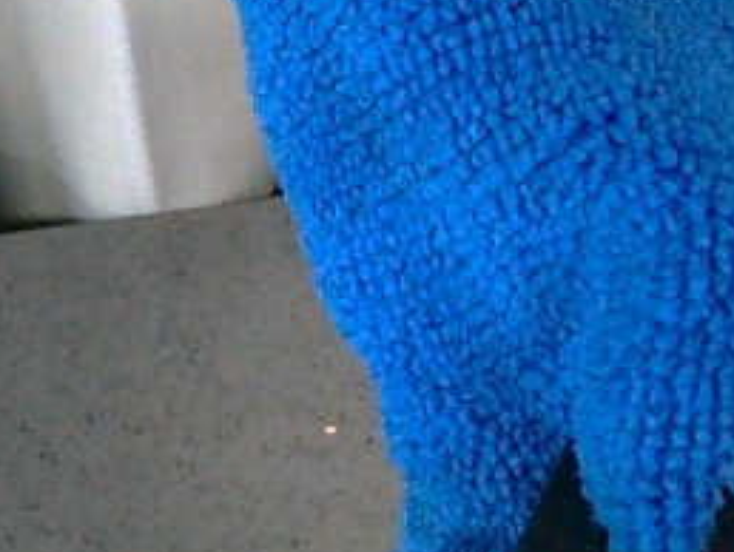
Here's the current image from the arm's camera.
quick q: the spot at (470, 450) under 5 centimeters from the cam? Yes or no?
No
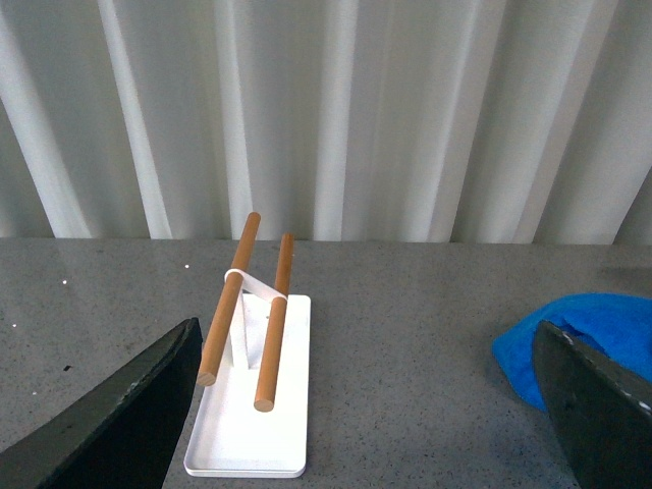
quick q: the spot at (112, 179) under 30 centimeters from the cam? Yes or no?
No
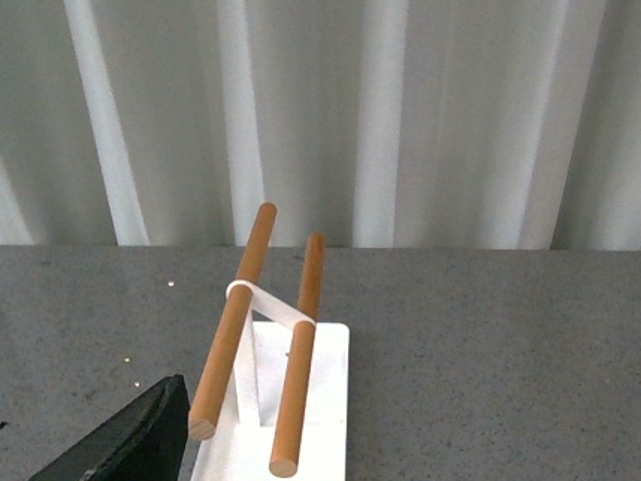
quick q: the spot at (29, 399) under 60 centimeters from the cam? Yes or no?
Yes
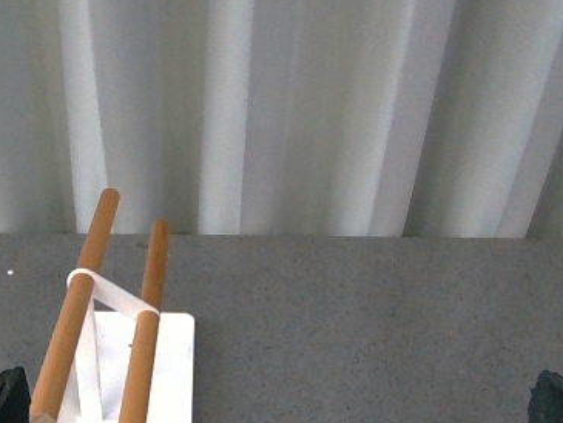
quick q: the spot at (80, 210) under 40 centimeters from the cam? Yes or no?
No
